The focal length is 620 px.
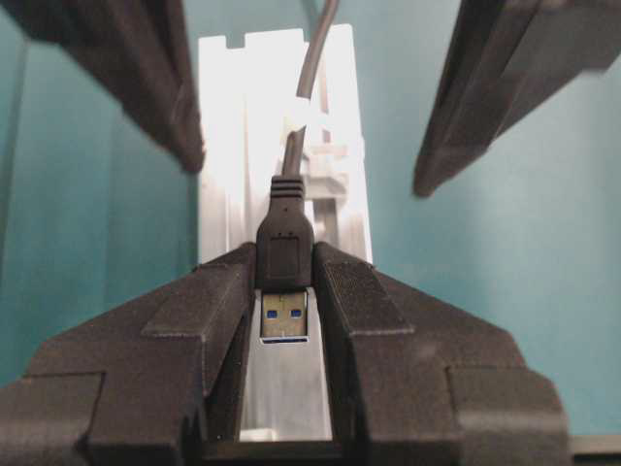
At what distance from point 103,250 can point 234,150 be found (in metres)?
0.065

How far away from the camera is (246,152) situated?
0.234 meters

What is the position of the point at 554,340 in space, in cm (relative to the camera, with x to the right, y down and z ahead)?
(9.0, 3.9, 21.8)

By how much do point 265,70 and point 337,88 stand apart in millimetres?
33

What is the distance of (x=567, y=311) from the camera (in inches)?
8.68

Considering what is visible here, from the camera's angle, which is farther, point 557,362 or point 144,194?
point 144,194

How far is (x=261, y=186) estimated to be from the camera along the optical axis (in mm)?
230

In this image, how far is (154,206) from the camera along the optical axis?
0.802ft

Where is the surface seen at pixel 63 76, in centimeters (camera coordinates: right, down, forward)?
(-10.2, -6.6, 26.6)

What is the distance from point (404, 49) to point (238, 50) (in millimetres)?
69

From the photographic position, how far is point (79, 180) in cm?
25.0

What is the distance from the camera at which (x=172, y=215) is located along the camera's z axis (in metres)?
0.243

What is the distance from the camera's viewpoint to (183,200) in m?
0.244

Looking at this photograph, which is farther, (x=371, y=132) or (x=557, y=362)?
(x=371, y=132)

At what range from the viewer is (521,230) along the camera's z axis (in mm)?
231

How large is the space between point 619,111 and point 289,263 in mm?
162
